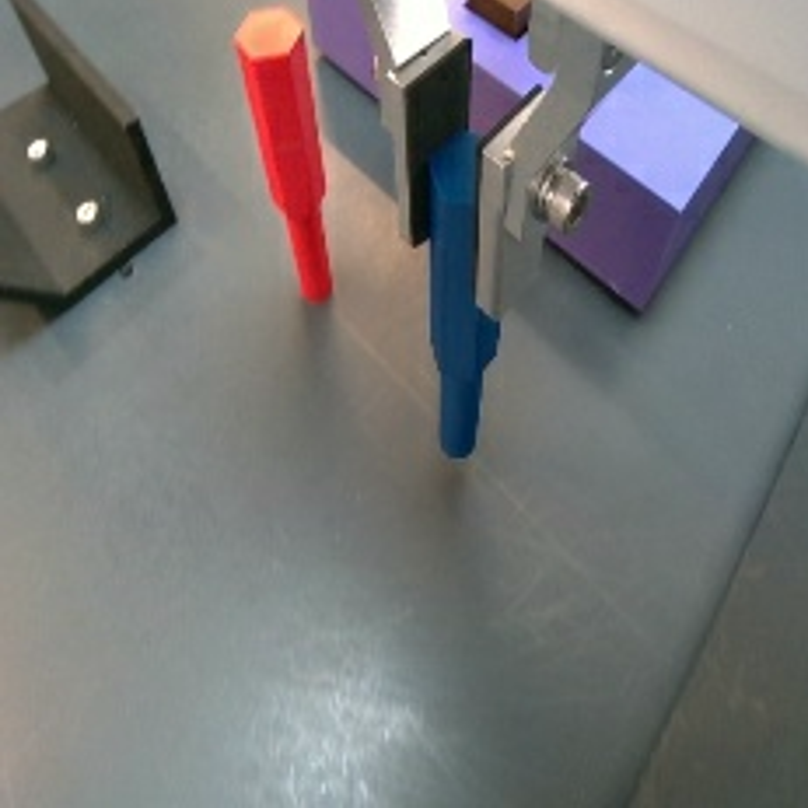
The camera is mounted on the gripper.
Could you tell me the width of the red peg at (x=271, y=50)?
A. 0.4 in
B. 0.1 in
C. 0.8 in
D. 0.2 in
C
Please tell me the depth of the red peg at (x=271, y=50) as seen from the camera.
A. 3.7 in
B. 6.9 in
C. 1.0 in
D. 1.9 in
B
